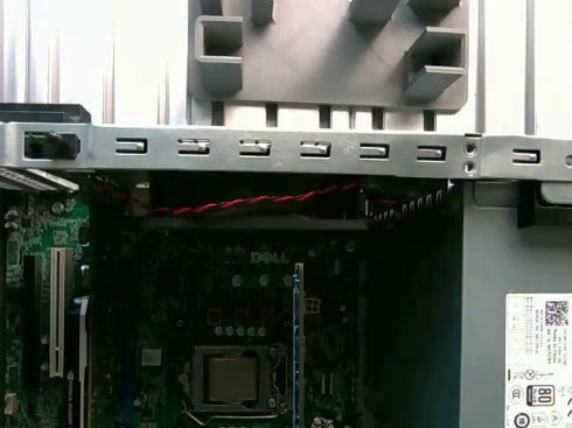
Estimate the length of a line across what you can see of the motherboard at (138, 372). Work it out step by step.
Actual size ~ 24.4 cm
Edge pixels: (6, 367), (357, 381)
Apparent size = sqrt((357 - 6)**2 + (381 - 367)**2) = 351 px
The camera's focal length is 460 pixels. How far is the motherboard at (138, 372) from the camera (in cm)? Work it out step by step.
Depth = focal length * actual size / apparent size = 460 * 24.4 / 351 = 32.0 cm
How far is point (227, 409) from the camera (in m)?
0.32
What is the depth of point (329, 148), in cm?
17.1
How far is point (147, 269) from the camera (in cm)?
32.1
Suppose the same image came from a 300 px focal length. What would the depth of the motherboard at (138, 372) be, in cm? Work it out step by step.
Depth = focal length * actual size / apparent size = 300 * 24.4 / 351 = 20.9 cm
